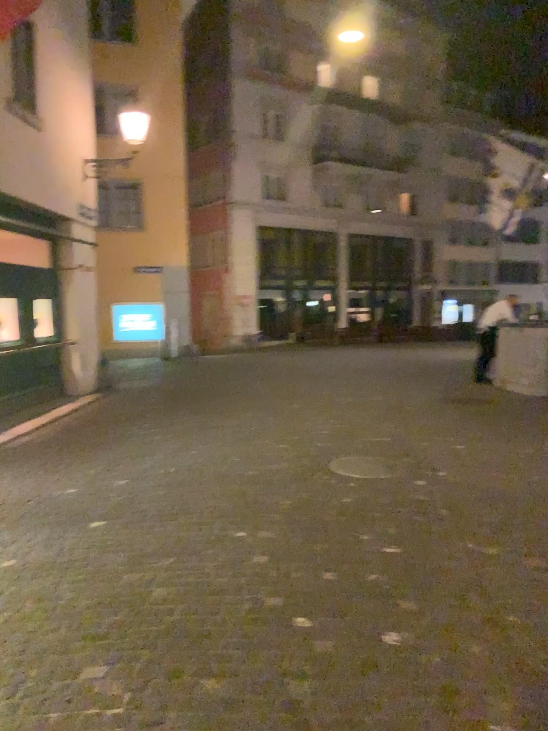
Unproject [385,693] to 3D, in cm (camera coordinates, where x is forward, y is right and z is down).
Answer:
(242, 45, 134)

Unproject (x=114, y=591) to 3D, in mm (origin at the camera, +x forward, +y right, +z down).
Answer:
(3295, -862, 1268)

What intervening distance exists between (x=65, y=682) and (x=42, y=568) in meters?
1.27

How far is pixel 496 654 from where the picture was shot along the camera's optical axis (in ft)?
8.85

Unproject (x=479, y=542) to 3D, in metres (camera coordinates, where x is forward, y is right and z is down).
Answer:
(3.90, 1.33, 1.19)

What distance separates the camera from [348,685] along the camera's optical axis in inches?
97.0

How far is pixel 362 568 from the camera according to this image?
11.6 feet

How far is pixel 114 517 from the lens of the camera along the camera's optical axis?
14.5 ft

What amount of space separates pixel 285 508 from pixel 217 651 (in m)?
1.84

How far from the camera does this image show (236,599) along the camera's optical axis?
10.3 ft

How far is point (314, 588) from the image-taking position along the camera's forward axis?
3273mm

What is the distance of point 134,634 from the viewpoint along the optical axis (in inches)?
112

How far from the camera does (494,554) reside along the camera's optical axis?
3.73m

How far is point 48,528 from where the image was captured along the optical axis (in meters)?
4.31
